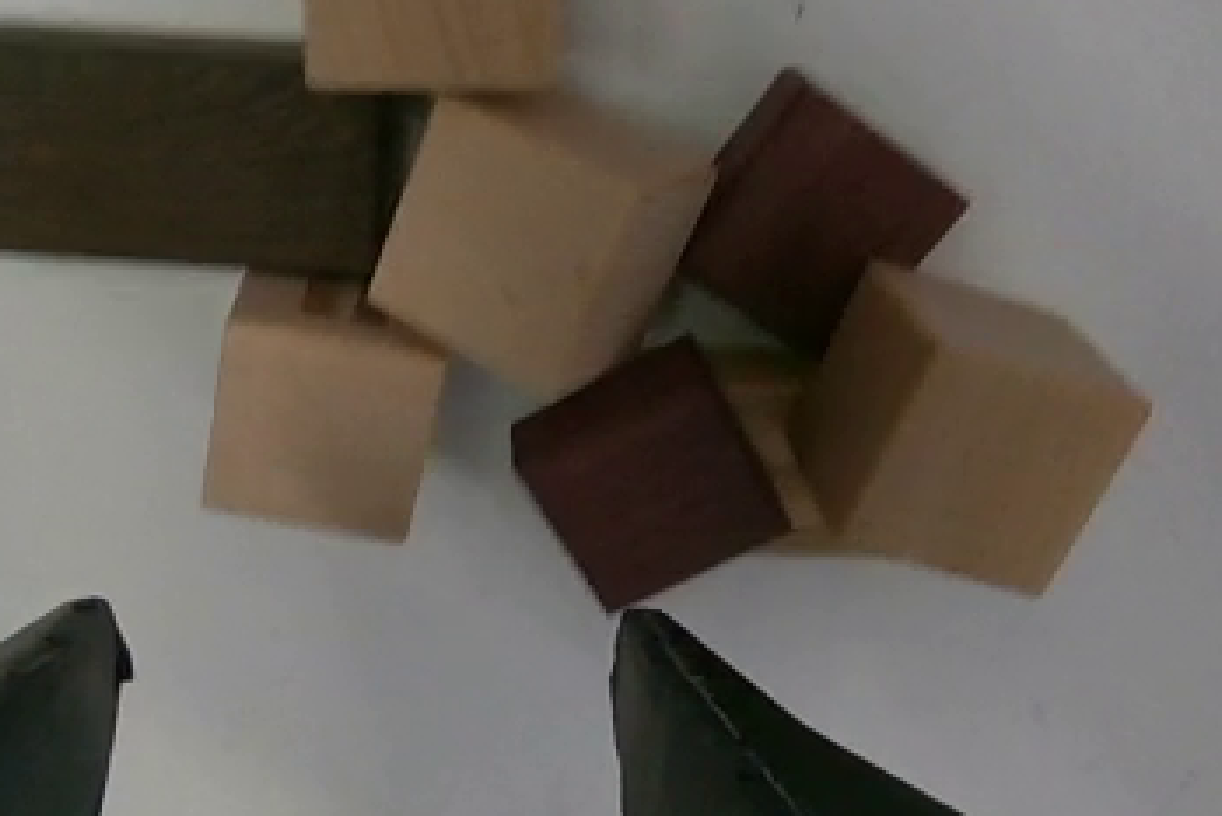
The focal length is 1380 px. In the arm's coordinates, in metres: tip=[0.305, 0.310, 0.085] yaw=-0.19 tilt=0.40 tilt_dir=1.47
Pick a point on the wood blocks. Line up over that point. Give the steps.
Wood blocks: at (537, 236)
Going straight down, the gripper lands at: (387, 450)
Error right in the picture ≈ 0.019 m
Error up in the picture ≈ 0.032 m
Picture right, in the arm's axes = (cos(yaw), sin(yaw)) = (cos(-0.19), sin(-0.19)) = (0.982, -0.189)
Picture up, in the arm's axes = (-sin(yaw), cos(yaw)) = (0.189, 0.982)
Move = error right × picture right + error up × picture up = 0.019 × (0.982, -0.189) + 0.032 × (0.189, 0.982) = (0.025, 0.028) m
Goal = tip + move = (0.305, 0.310) + (0.025, 0.028) = (0.330, 0.338) m
Distance to move = √(0.025² + 0.028²) = 0.038 m
Lined up already (within 0.02 m)? 0.038 ≥ 0.02, so no
